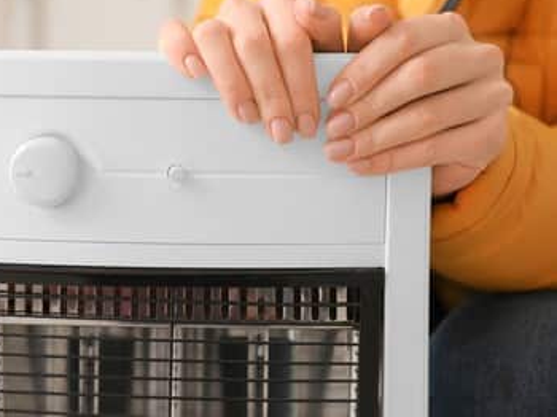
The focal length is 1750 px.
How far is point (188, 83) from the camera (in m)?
0.920
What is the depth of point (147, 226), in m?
0.932
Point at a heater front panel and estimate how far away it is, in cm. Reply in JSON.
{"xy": [163, 177], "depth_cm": 92.9}
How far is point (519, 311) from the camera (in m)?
1.043
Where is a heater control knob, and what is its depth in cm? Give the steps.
Position in the image: (45, 171)
Edges: (31, 202), (61, 137)
Span in the image = √((61 − 31)² + (202 − 137)²) = 72 px
Real span ≈ 3.8 cm
Depth = focal length × real span ÷ span in the image = 1750 × 3.8 ÷ 72 = 92.4 cm
